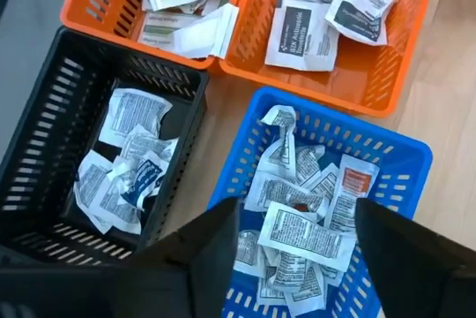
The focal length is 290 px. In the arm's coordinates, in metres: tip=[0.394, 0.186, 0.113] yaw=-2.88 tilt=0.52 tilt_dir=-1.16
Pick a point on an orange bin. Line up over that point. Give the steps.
Orange bin: pixel (359, 88)
Spot straight below the gripper: (298, 210)
Error right in the image ~ 0.050 m
Error up in the image ~ 0.094 m
Image right, in the arm's axes = (cos(yaw), sin(yaw)) = (cos(-2.88), sin(-2.88)) = (-0.966, -0.259)
Image up, in the arm's axes = (-sin(yaw), cos(yaw)) = (0.259, -0.966)
Move = error right * image right + error up * image up = 0.050 * (-0.966, -0.259) + 0.094 * (0.259, -0.966) = (-0.024, -0.104) m
Goal = tip + move = (0.394, 0.186) + (-0.024, -0.104) = (0.370, 0.082) m
Distance to move = sqrt((-0.024)**2 + (-0.104)**2) = 0.107 m
Lined up to begin with (within 0.02 m)? 0.107 >= 0.02, so no
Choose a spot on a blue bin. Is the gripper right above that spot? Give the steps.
Blue bin: pixel (349, 136)
Spot straight below the gripper: (298, 210)
Error right in the image ~ 0.035 m
Error up in the image ~ 0.049 m
Image right, in the arm's axes = (cos(yaw), sin(yaw)) = (cos(-2.88), sin(-2.88)) = (-0.966, -0.259)
Image up, in the arm's axes = (-sin(yaw), cos(yaw)) = (0.259, -0.966)
Move = error right * image right + error up * image up = 0.035 * (-0.966, -0.259) + 0.049 * (0.259, -0.966) = (-0.021, -0.056) m
Goal = tip + move = (0.394, 0.186) + (-0.021, -0.056) = (0.373, 0.130) m
Distance to move = sqrt((-0.021)**2 + (-0.056)**2) = 0.060 m
Lined up (within 0.02 m)? 0.060 >= 0.02, so no
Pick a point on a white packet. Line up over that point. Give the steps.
White packet: pixel (303, 38)
Spot straight below the gripper: (298, 210)
Error right in the image ~ 0.007 m
Error up in the image ~ 0.132 m
Image right, in the arm's axes = (cos(yaw), sin(yaw)) = (cos(-2.88), sin(-2.88)) = (-0.966, -0.259)
Image up, in the arm's axes = (-sin(yaw), cos(yaw)) = (0.259, -0.966)
Move = error right * image right + error up * image up = 0.007 * (-0.966, -0.259) + 0.132 * (0.259, -0.966) = (0.027, -0.129) m
Goal = tip + move = (0.394, 0.186) + (0.027, -0.129) = (0.421, 0.057) m
Distance to move = sqrt(0.027**2 + (-0.129)**2) = 0.132 m
Lined up to begin with (within 0.02 m)? 0.132 >= 0.02, so no
